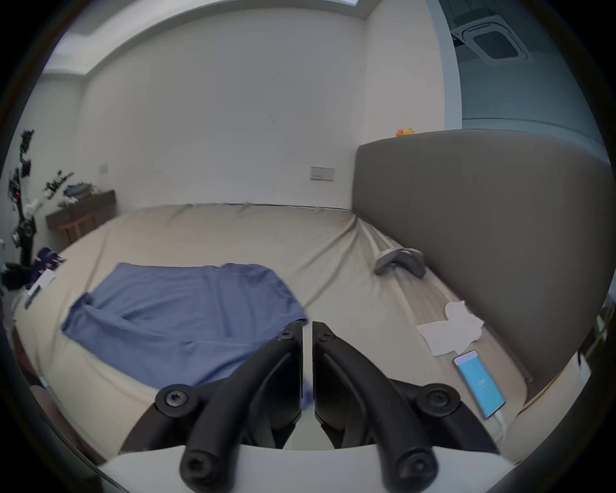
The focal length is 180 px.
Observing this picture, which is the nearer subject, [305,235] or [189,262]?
[189,262]

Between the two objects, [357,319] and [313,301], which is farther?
[313,301]

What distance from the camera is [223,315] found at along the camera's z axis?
13.79 inches

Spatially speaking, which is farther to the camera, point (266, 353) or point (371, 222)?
point (371, 222)

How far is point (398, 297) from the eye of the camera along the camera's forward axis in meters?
0.431

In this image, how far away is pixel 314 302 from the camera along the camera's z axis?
41.7 cm

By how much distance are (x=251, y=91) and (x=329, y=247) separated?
1.255m

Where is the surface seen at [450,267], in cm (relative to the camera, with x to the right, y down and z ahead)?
(43.6, 6.4, 44.4)

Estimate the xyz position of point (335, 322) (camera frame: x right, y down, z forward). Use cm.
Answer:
(5.7, 15.8, 35.9)

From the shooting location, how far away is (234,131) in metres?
1.078

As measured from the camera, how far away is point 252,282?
1.408 ft

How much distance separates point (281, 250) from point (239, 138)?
99.4 centimetres

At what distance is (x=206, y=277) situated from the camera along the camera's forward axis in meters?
0.467

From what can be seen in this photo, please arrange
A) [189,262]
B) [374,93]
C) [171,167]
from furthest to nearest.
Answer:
1. [171,167]
2. [374,93]
3. [189,262]

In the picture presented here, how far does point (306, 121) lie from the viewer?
110.8 cm

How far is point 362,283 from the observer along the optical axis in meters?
0.495

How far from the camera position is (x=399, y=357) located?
27.1 centimetres

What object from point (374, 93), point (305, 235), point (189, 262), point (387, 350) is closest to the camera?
point (387, 350)

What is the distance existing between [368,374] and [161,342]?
396mm

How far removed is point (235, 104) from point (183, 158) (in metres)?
0.573

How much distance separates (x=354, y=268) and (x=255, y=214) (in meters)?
0.728

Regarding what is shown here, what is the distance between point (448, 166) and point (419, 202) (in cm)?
18.7

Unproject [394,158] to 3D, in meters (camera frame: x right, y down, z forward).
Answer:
(0.407, -0.416, 0.727)
